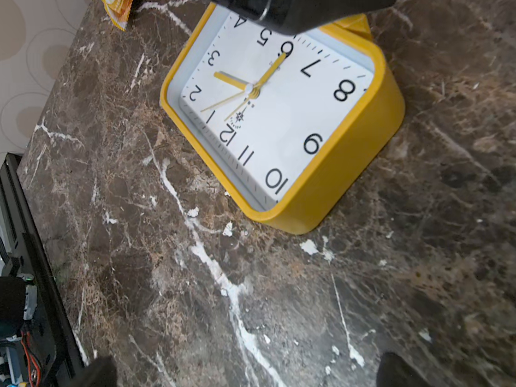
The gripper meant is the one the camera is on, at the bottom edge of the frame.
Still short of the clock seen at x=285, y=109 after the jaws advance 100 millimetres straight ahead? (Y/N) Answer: Y
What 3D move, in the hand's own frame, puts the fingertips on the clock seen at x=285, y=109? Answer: right 24 millimetres / up 45 millimetres / forward 136 millimetres
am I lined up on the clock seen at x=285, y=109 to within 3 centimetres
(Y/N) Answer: N
